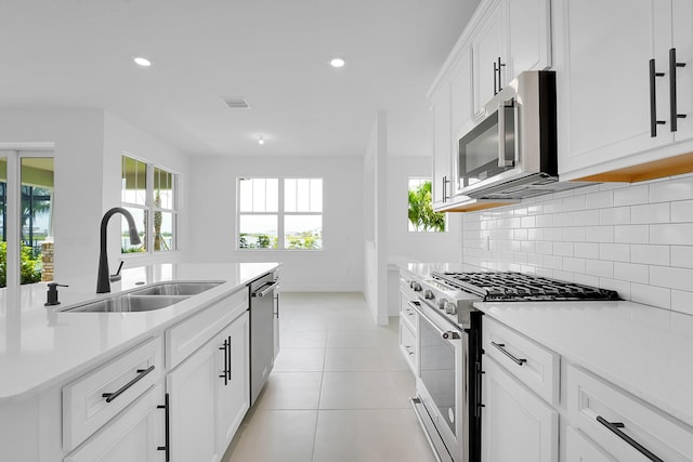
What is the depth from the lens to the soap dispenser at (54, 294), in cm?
144.0
